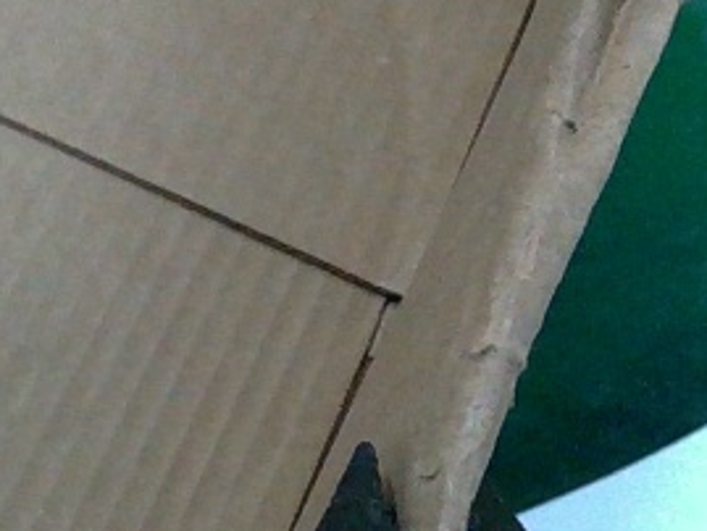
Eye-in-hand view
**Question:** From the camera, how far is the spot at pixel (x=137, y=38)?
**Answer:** 0.293 meters

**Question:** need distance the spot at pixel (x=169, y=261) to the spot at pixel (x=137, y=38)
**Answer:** 0.068 meters

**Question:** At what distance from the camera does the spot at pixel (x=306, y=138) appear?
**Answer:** 0.289 meters

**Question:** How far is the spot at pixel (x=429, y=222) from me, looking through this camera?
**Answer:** 0.283 meters

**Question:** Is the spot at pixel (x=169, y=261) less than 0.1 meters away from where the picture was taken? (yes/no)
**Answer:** no

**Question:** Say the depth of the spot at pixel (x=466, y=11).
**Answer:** 0.311 meters

